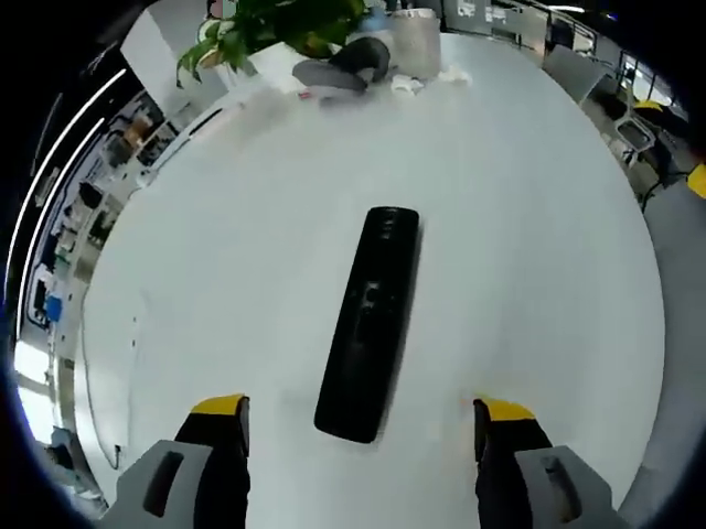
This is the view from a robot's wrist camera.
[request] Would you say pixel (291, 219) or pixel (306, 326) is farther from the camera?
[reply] pixel (291, 219)
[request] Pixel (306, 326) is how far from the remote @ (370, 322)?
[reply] 4.7 centimetres
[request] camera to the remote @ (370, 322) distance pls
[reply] 13.2 centimetres
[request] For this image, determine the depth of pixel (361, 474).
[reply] 10.9 centimetres
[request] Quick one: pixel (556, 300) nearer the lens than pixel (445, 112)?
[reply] yes
